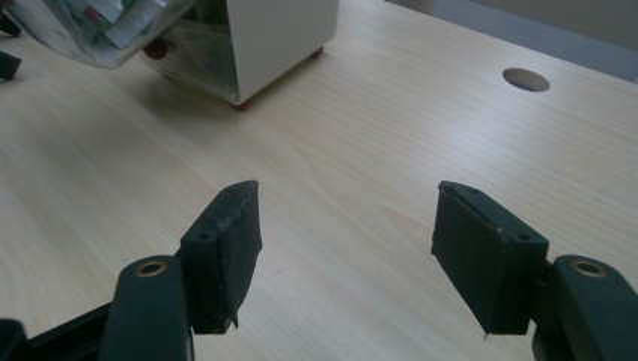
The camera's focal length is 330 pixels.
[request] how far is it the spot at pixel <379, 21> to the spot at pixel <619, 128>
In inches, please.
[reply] The actual distance between the spot at pixel <379, 21> and the spot at pixel <619, 128> is close to 11.6 inches.
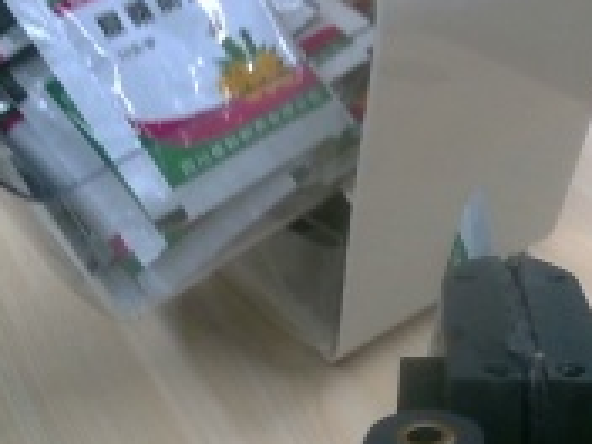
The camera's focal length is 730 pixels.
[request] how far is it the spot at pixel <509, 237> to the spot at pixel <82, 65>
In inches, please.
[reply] The actual distance between the spot at pixel <509, 237> and the spot at pixel <82, 65> is close to 8.6 inches.
